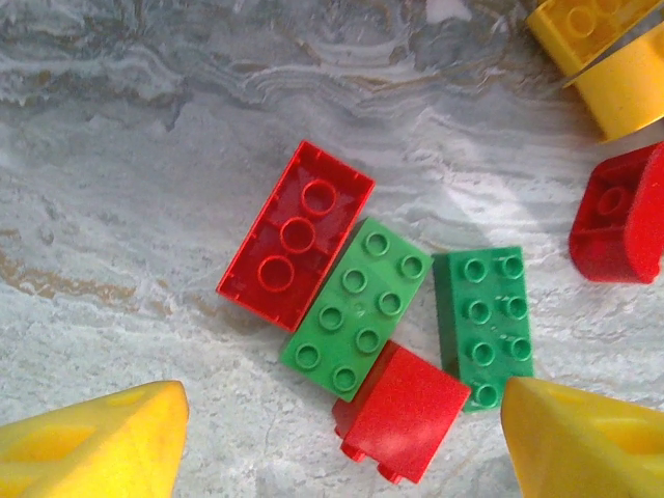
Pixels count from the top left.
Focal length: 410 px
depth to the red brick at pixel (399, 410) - 0.141 m
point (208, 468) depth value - 0.161 m
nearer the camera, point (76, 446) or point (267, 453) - point (76, 446)
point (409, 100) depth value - 0.180 m
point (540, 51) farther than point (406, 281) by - 0.035 m
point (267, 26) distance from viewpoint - 0.173 m
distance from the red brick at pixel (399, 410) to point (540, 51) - 0.174 m
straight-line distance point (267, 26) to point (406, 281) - 0.123 m
